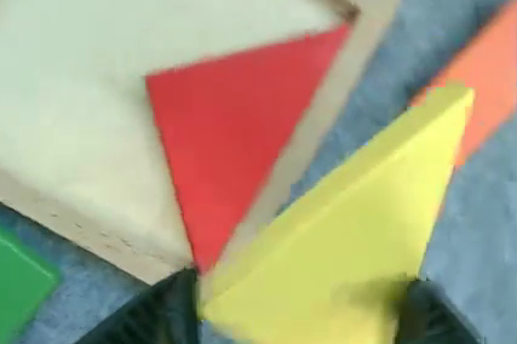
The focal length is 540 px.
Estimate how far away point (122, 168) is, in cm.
18.2
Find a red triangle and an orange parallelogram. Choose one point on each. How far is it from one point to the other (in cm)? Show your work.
Red triangle: pixel (227, 142), depth ≈ 17.7 cm
Orange parallelogram: pixel (481, 75), depth ≈ 17.8 cm
Difference in the image plane ≈ 8.6 cm
Depth difference = 17.8 - 17.7 = 0.1 cm
Straight-line distance = √(difference in the image plane² + depth difference²) = √(8.6² + 0.1²) = 8.6 cm
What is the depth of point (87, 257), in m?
0.19
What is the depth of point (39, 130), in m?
0.18
